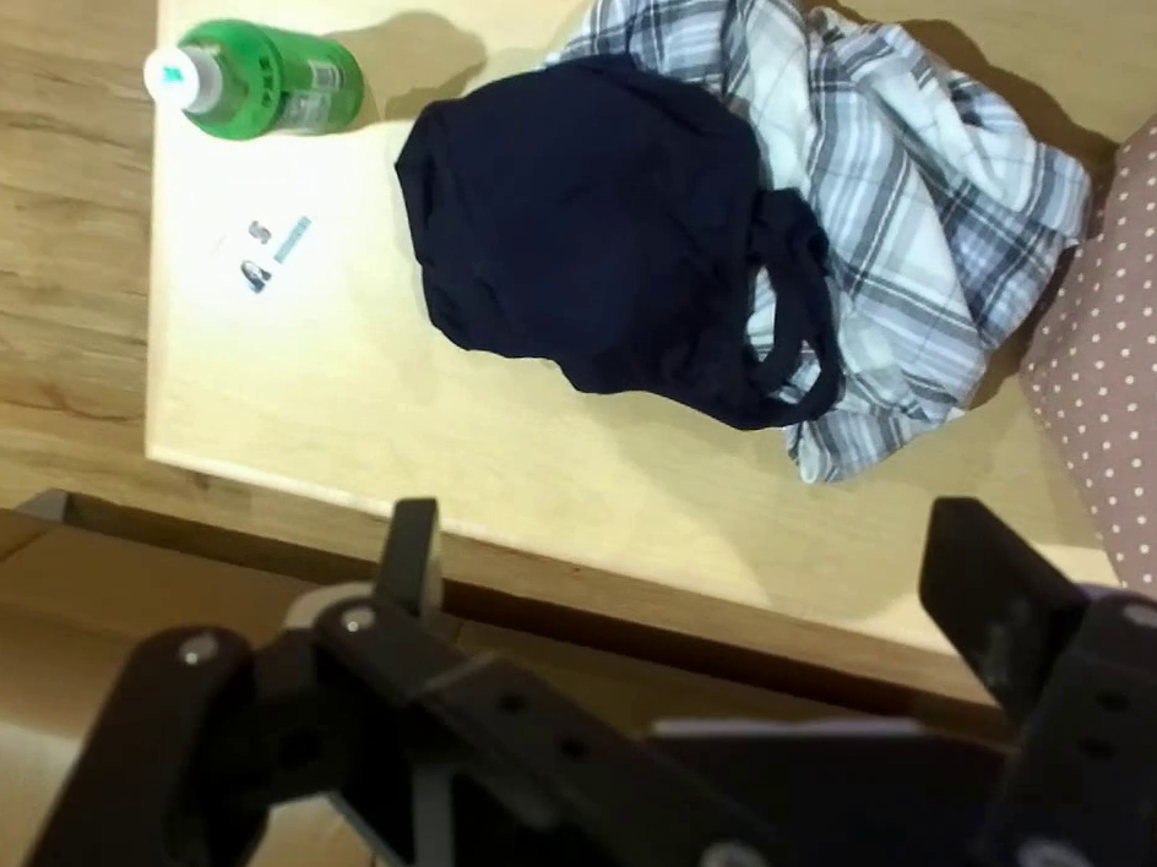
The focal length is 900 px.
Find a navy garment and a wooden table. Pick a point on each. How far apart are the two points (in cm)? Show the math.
Navy garment: at (587, 234), depth ~ 59.9 cm
Wooden table: at (282, 393), depth ~ 74.9 cm
Difference across the image ~ 26.2 cm
Depth difference = 74.9 - 59.9 = 15.0 cm
Straight-line distance = sqrt(difference across the image**2 + depth difference**2) = sqrt(26.2**2 + 15.0**2) = 30.2 cm
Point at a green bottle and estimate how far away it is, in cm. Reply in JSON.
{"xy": [275, 81], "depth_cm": 51.3}
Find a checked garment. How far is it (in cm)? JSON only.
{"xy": [889, 234], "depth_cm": 52.9}
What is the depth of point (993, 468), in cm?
65.5
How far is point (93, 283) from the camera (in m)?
1.240
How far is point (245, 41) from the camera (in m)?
0.500
